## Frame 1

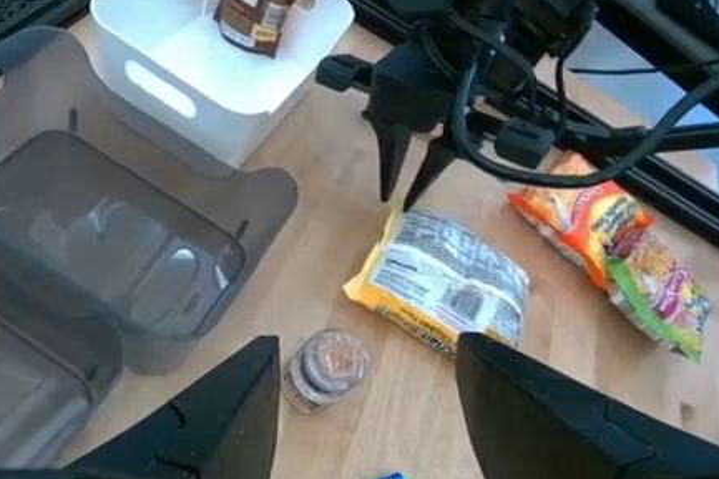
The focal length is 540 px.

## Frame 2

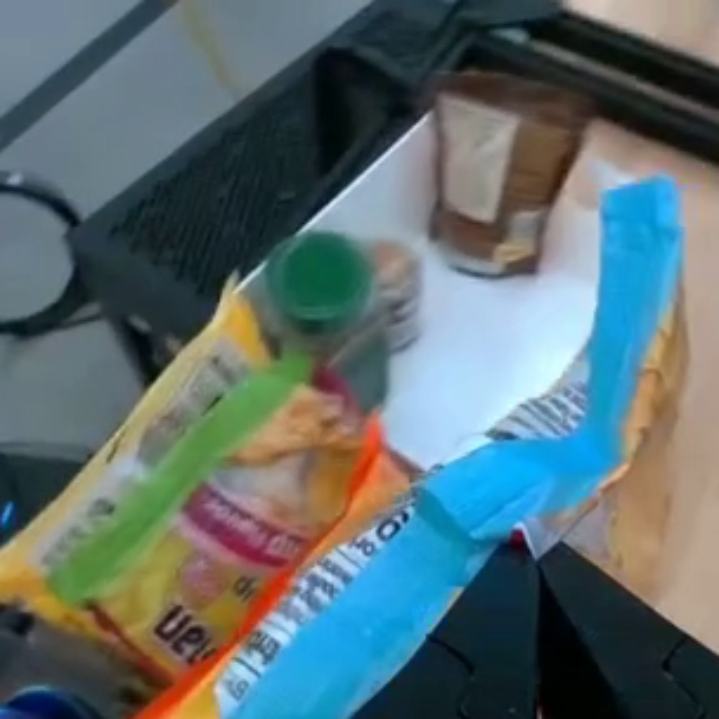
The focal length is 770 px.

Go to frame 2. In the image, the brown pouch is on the right.
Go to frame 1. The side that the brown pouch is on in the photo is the left.
